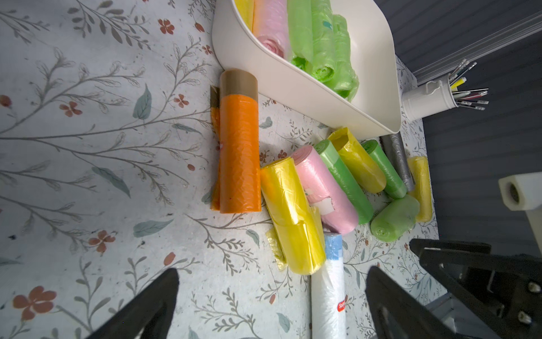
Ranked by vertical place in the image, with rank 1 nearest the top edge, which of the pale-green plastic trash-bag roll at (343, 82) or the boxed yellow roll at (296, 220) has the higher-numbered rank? The boxed yellow roll.
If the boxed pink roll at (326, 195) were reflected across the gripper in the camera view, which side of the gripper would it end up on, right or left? Left.
